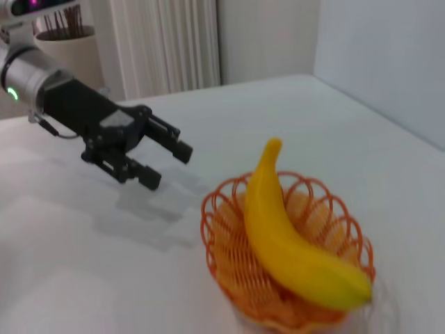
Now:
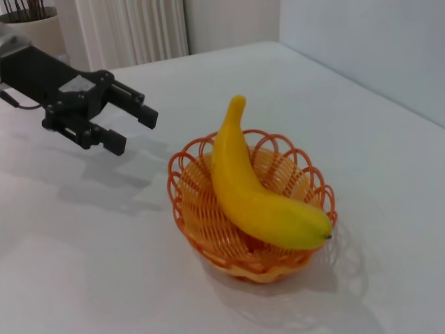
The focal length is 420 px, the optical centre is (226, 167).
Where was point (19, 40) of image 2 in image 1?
[63, 74]
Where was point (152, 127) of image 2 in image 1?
[186, 162]
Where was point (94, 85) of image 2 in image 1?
[132, 119]
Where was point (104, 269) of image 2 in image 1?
[134, 308]
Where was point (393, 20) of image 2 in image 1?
[433, 63]
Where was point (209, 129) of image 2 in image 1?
[241, 163]
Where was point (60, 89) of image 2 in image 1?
[100, 123]
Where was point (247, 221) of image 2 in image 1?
[281, 271]
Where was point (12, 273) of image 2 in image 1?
[44, 306]
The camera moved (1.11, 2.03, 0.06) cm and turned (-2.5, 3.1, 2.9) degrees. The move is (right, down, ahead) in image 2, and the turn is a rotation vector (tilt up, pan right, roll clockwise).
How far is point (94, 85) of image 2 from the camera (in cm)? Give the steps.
Match in image 1: (132, 119)
Lens distortion: small
With the camera's turn undone = (132, 119) rotated by (2.5, -3.1, -2.9) degrees = (104, 105)
Parallax in y = 105 − 85 = 20 px
Pixels from centre = 105 − 167 = -62 px
Depth = (focal length × move down − pixels from centre × move ahead) ÷ parallax = (420 × 2.03 − (-62) × 0.06) ÷ 20 = (852.6 − (-3.72)) ÷ 20 = 856.32 ÷ 20 = 42.8 cm
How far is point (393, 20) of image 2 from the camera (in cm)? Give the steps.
Match in image 1: (433, 63)
Lens distortion: small
With the camera's turn undone = (433, 63) rotated by (2.5, -3.1, -2.9) degrees = (402, 36)
Parallax in y = 36 − 20 = 16 px
Pixels from centre = 36 − 167 = -131 px
Depth = (focal length × move down − pixels from centre × move ahead) ÷ parallax = (420 × 2.03 − (-131) × 0.06) ÷ 16 = (852.6 − (-7.86)) ÷ 16 = 860.46 ÷ 16 = 53.8 cm
